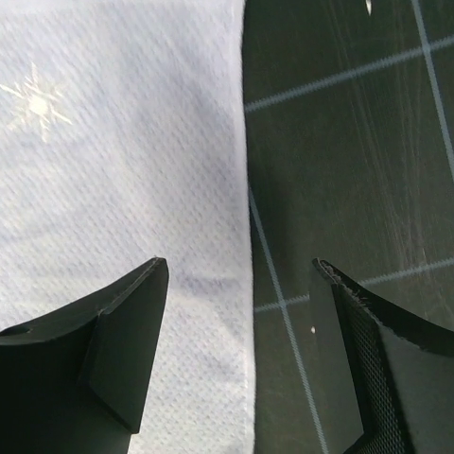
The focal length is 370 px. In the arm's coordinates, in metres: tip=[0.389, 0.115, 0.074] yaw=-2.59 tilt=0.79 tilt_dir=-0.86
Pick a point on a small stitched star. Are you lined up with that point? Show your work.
Small stitched star: pixel (34, 99)
Spot straight below the gripper: (254, 248)
Offset right in the image: about -0.127 m
Offset up in the image: about 0.083 m
Image right, in the arm's axes = (cos(yaw), sin(yaw)) = (cos(-2.59), sin(-2.59)) = (-0.852, -0.524)
Image up, in the arm's axes = (-sin(yaw), cos(yaw)) = (0.524, -0.852)
Move = offset right * image right + offset up * image up = -0.127 * (-0.852, -0.524) + 0.083 * (0.524, -0.852) = (0.152, -0.004) m
New position = tip + move = (0.389, 0.115) + (0.152, -0.004) = (0.541, 0.111) m
Distance to move = sqrt(0.152^2 + (-0.004)^2) = 0.152 m
Lined up (within 0.02 m)? 0.152 >= 0.02, so no
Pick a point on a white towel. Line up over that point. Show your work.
White towel: pixel (81, 189)
Spot straight below the gripper: (254, 248)
Offset right in the image: about -0.100 m
Offset up in the image: about 0.031 m
Image right, in the arm's axes = (cos(yaw), sin(yaw)) = (cos(-2.59), sin(-2.59)) = (-0.852, -0.524)
Image up, in the arm's axes = (-sin(yaw), cos(yaw)) = (0.524, -0.852)
Move = offset right * image right + offset up * image up = -0.100 * (-0.852, -0.524) + 0.031 * (0.524, -0.852) = (0.101, 0.026) m
New position = tip + move = (0.389, 0.115) + (0.101, 0.026) = (0.490, 0.141) m
Distance to move = sqrt(0.101^2 + 0.026^2) = 0.104 m
Lined up already (within 0.02 m)? 0.104 >= 0.02, so no
